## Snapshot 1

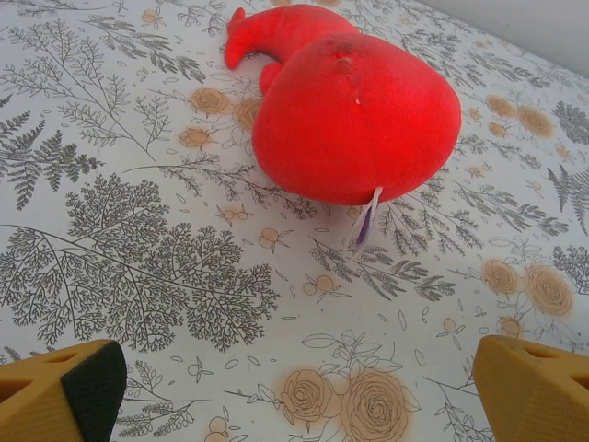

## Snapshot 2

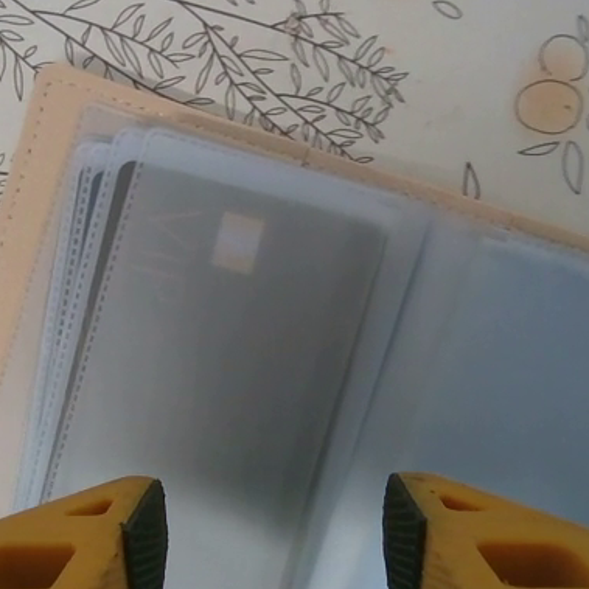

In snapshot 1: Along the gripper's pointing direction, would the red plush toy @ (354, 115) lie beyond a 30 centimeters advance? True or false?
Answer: false
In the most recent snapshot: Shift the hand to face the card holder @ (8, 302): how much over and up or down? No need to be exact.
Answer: Needs 6 centimeters to the left and 1 centimeter up to point at the card holder @ (8, 302).
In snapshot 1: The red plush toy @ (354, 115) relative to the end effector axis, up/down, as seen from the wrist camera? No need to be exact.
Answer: That's 4 centimeters up, gripper frame.
